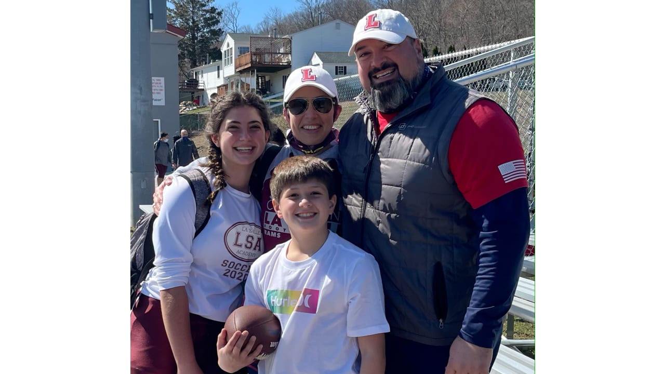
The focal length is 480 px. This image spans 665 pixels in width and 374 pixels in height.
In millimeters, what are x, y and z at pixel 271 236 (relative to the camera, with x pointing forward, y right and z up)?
(2482, -313, -254)

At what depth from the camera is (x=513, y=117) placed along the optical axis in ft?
15.4

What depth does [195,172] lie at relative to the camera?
7.96ft

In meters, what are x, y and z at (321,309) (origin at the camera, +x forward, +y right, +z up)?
(2.13, -0.05, -0.54)

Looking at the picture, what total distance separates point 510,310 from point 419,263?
4.91ft

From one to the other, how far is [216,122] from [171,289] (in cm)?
87

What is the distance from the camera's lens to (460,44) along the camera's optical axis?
64.4 ft

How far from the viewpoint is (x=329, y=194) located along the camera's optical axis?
2336mm

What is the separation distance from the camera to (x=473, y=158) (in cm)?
198

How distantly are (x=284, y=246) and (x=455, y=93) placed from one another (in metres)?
1.08

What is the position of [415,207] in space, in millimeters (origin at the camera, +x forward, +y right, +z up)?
(2146, 370, -92)

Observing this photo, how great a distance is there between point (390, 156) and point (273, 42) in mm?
9154

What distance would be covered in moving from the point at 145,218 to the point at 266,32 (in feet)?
13.6

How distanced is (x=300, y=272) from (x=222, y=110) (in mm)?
950

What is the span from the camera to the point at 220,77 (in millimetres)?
12602

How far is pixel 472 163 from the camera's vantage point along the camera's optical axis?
199cm

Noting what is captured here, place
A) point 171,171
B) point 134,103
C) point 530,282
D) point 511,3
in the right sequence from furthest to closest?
point 511,3
point 171,171
point 134,103
point 530,282

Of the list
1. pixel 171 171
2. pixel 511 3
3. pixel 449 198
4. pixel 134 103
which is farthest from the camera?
pixel 511 3

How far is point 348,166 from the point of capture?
8.18ft

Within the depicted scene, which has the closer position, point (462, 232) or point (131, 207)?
point (462, 232)

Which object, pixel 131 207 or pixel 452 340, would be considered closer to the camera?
pixel 452 340

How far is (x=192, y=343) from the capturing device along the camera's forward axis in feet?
7.73

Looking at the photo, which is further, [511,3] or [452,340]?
[511,3]
